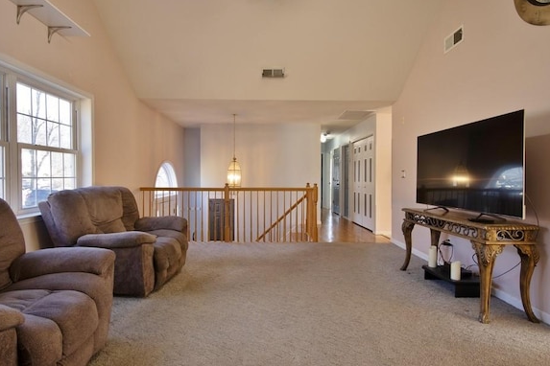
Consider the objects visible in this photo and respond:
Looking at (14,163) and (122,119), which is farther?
(122,119)

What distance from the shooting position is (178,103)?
5066mm

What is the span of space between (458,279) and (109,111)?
14.1 ft

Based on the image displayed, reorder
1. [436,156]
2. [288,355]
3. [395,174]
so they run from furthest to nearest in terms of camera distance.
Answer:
[395,174] > [436,156] > [288,355]

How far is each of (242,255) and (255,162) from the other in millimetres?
3479

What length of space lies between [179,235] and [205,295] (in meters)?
0.86

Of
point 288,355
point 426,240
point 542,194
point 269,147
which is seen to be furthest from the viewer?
point 269,147

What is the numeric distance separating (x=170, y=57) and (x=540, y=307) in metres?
4.66

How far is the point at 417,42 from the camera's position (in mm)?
4120

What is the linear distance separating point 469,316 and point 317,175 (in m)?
5.09

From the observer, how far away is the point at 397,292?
118 inches

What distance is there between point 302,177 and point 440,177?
4314 mm

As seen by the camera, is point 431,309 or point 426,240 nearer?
point 431,309

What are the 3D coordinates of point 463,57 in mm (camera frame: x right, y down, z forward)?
(1968, -1325, 3343)

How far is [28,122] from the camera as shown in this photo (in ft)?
9.06

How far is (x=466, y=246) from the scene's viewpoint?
131 inches

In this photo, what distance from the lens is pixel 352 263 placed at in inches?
157

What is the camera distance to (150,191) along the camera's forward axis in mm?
5071

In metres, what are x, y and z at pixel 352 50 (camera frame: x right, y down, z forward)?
(1.02, -1.76, 4.17)

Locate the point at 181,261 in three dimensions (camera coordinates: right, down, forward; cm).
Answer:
(-100, 84, 336)

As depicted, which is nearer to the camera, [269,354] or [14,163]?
[269,354]

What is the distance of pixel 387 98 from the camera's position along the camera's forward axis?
15.7 feet

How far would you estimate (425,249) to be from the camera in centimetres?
414
